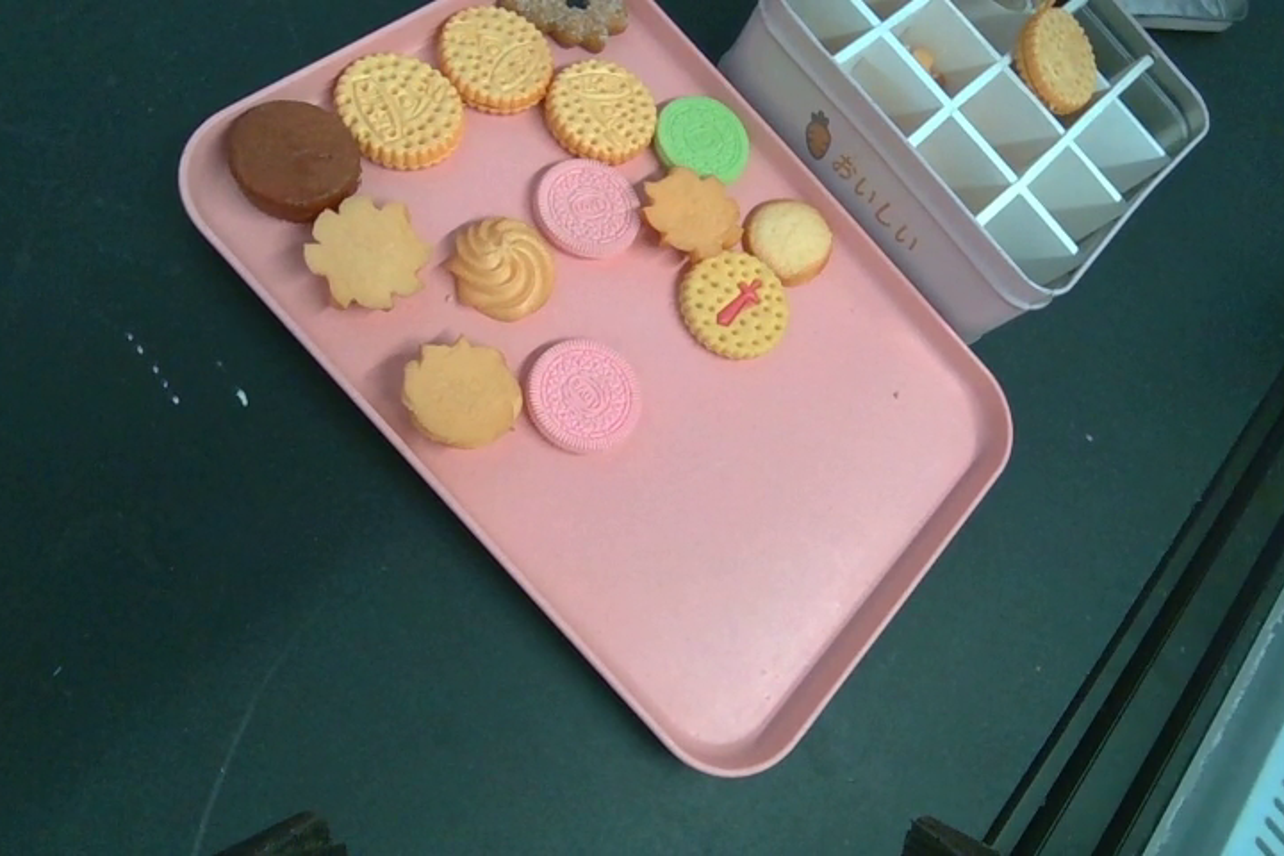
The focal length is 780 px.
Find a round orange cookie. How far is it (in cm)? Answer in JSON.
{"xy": [735, 304], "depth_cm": 32.3}
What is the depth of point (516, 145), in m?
0.319
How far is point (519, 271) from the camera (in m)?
0.293
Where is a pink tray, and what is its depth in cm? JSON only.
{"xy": [724, 548], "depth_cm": 29.9}
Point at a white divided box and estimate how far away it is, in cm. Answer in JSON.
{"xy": [992, 188], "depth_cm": 33.7}
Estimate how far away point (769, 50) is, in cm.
33.5
